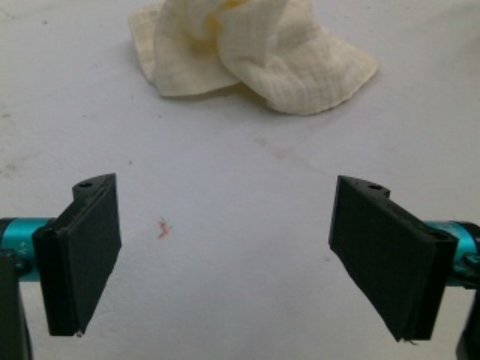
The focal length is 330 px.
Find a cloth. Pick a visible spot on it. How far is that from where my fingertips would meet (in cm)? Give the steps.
Where the fingertips would meet: at (221, 201), depth ≈ 11.4 cm
Cloth: at (212, 44), depth ≈ 24.1 cm
Forward = object depth - fingertip depth = 24.1 - 11.4 = 12.7 cm
Right of the fingertips ≈ 0.4 cm
Down from the fingertips ≈ -10.9 cm
Total distance = sqrt(forward^2 + right^2 + down^2) = sqrt(12.7^2 + 0.4^2 + (-10.9)^2) = 16.7 cm
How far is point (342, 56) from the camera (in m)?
0.262
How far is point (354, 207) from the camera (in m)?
0.090
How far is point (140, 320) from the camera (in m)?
0.149
